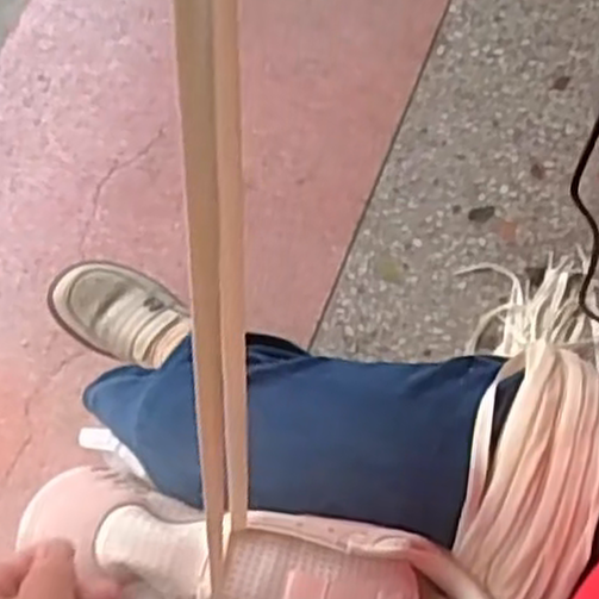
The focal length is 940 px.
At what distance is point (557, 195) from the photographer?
1.083m

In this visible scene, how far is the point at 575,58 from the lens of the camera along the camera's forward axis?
117.5cm

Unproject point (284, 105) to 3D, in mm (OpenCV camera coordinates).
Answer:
(-18, -239, 1168)

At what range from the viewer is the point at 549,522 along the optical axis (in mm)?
469

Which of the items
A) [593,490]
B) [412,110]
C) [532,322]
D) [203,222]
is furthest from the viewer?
[412,110]

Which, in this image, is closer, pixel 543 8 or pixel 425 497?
pixel 425 497

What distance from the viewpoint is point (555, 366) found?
1.652ft

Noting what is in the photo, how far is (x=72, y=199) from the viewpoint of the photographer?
1127 millimetres

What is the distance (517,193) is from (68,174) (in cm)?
53.0

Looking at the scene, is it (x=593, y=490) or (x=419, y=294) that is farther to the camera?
(x=419, y=294)

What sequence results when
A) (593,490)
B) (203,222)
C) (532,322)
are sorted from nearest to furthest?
(203,222) < (593,490) < (532,322)

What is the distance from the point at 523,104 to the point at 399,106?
0.153 metres

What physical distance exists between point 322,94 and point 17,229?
0.396 m

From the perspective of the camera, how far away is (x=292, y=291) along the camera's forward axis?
1.043 metres

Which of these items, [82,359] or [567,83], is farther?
[567,83]

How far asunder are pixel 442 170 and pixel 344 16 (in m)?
0.263

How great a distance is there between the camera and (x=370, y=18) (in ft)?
3.978

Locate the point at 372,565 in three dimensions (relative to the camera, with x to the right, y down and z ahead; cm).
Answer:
(3.6, 13.1, 46.3)

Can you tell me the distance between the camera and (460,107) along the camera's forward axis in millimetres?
1145

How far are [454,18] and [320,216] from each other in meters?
0.340

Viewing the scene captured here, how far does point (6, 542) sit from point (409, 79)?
69.8 centimetres

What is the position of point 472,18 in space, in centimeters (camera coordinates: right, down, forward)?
(22.2, -36.2, 120.3)

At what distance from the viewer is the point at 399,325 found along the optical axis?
102.1cm
